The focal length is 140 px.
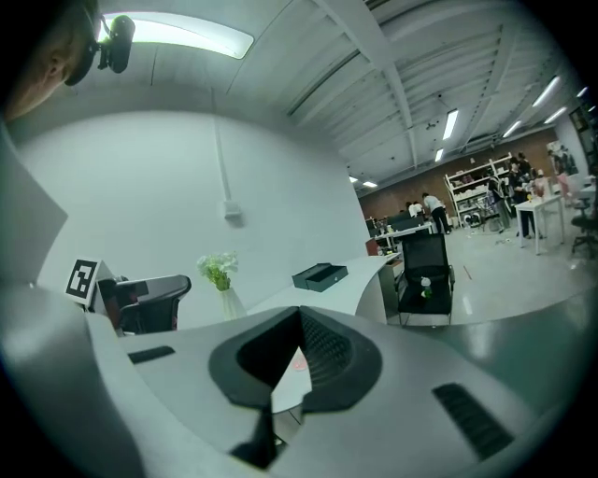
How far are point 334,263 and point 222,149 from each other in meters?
1.35

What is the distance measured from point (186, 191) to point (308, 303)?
33.97 inches

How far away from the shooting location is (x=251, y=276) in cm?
79.5

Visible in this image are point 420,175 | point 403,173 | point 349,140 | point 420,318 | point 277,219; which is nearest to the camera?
point 277,219

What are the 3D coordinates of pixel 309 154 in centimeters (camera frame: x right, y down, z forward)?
(13.0, -98.2, 152.2)

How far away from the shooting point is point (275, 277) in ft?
2.93

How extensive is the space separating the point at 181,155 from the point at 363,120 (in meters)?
2.55

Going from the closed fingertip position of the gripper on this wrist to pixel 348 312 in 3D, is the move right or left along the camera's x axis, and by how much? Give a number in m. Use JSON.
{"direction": "right", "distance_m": 0.182}

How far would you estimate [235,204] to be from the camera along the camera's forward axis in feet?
2.55

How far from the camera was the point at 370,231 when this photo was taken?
385.1 centimetres

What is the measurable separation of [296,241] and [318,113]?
6.059ft

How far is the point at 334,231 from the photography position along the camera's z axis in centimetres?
145.7

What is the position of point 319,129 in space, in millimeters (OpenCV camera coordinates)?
(321, -1712, 1897)

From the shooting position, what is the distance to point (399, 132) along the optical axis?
6.842 feet

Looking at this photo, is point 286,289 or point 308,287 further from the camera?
point 286,289

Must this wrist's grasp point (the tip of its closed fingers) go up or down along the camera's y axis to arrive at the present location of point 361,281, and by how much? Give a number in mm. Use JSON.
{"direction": "down", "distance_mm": 170}

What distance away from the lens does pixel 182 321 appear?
0.50m

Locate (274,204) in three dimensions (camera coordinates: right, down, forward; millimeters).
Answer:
(-181, -242, 1020)

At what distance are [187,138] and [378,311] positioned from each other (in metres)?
1.73

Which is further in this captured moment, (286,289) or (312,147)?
(312,147)

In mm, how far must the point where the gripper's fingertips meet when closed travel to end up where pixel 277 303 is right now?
670

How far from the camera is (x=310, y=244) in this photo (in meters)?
1.18

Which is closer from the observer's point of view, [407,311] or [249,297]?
[249,297]

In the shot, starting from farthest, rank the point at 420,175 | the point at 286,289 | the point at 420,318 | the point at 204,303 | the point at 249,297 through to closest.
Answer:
the point at 420,175 → the point at 420,318 → the point at 286,289 → the point at 249,297 → the point at 204,303

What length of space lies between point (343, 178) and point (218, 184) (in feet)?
5.78

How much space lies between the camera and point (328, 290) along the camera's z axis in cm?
68.2

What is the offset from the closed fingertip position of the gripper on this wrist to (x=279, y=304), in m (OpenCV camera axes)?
(-0.090, 0.293, 0.573)
